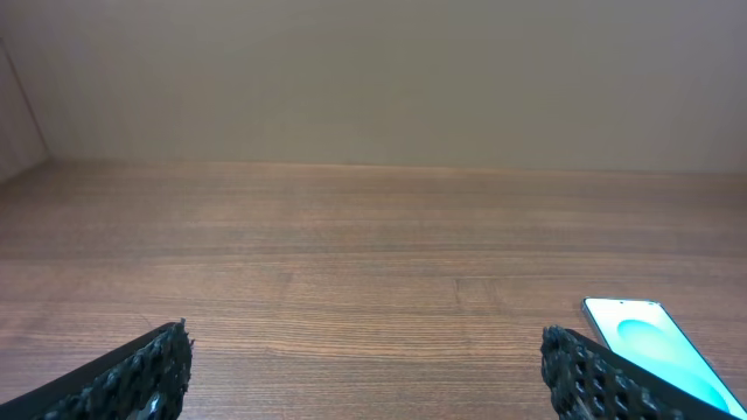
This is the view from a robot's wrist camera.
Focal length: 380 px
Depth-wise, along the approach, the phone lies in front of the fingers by 6.6 inches.
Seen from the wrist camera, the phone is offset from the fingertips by 8.8 inches right.
